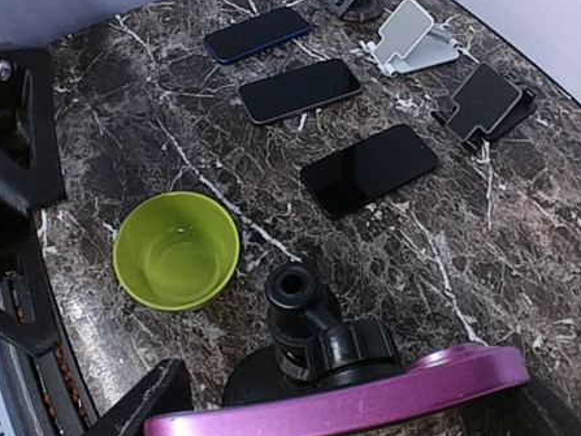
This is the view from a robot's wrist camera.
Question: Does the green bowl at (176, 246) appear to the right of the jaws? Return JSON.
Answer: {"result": false}

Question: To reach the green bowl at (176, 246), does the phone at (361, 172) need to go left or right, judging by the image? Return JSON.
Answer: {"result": "left"}

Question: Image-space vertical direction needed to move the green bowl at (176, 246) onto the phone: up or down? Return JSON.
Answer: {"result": "up"}

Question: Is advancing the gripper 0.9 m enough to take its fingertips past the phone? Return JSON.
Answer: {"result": true}

